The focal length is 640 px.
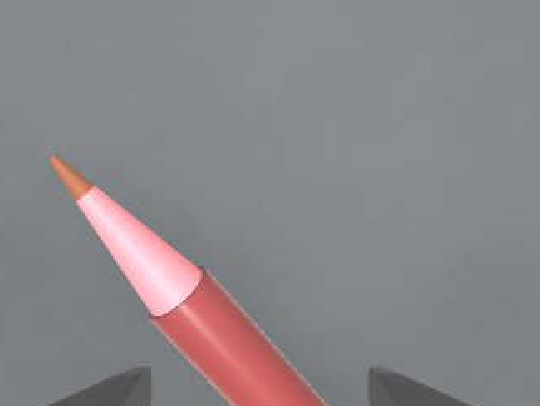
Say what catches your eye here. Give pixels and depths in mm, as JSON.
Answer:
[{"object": "marker", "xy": [240, 363], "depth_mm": 101}]

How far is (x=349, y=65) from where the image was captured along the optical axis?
9.7cm

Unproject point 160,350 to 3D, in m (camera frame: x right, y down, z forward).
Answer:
(-0.020, 0.026, 0.113)

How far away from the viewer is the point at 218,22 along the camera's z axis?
0.09m

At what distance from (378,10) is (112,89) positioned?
0.135 feet

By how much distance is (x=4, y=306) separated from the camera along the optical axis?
109 mm

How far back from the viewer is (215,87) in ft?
0.32

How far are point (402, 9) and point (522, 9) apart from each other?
0.02 m

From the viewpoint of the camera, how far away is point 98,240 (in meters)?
0.10

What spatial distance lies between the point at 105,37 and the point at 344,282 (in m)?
0.06

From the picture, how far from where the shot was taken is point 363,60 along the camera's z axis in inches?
3.82

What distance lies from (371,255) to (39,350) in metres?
0.06

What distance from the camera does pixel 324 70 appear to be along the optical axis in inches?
3.83

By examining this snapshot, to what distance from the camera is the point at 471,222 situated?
4.20 inches

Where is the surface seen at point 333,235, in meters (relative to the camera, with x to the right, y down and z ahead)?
(0.011, 0.005, 0.107)
